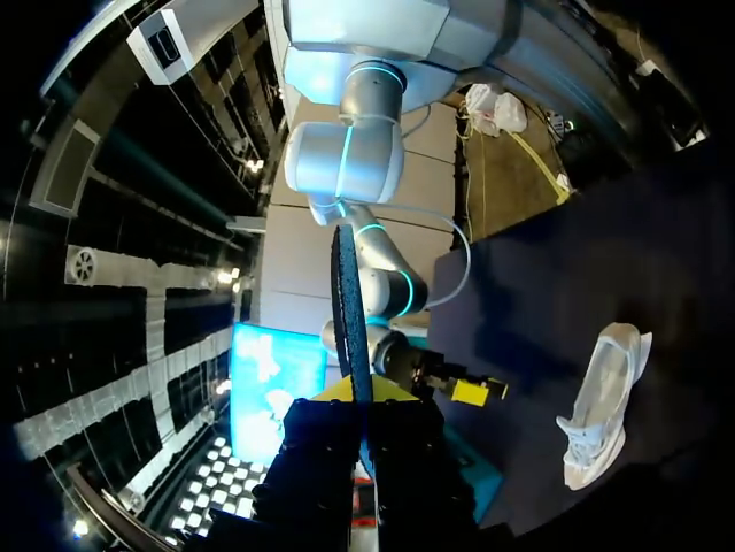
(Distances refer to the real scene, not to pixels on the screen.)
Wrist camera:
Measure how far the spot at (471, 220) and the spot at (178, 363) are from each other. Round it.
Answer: Straight line: 25 ft.
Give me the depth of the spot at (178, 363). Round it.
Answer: The spot at (178, 363) sits about 17 ft away.
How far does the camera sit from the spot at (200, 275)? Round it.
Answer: That's 19 ft.
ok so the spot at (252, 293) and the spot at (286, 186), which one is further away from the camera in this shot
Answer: the spot at (252, 293)
